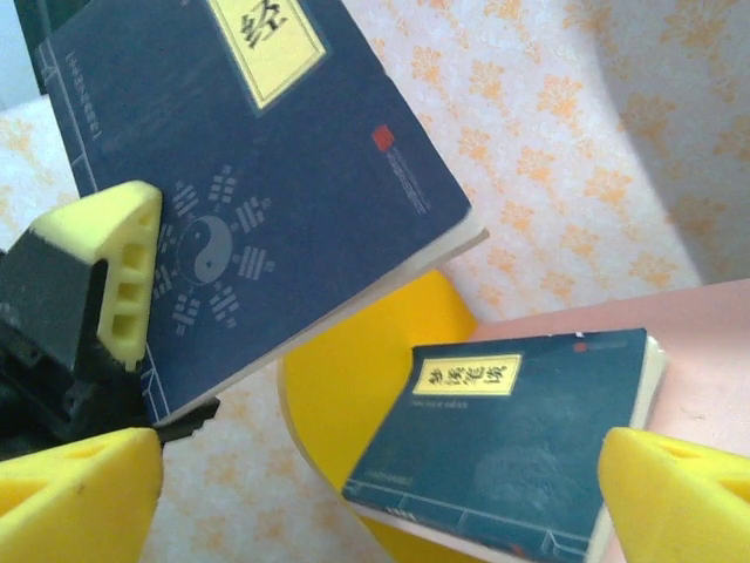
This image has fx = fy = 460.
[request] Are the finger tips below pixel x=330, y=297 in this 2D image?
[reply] Yes
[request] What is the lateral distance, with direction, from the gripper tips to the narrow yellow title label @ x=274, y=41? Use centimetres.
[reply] 3.6 cm to the left
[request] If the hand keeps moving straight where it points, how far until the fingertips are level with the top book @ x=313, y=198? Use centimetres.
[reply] 6.9 cm
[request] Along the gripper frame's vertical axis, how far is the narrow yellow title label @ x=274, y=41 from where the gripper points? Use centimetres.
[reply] 7.7 cm up
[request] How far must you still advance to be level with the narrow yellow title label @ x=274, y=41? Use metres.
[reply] 0.106 m
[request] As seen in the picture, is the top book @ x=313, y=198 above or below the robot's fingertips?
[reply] Above
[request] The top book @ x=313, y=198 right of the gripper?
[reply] No
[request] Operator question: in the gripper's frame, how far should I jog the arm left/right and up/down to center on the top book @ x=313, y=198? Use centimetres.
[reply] 2.1 cm to the left and 3.3 cm up
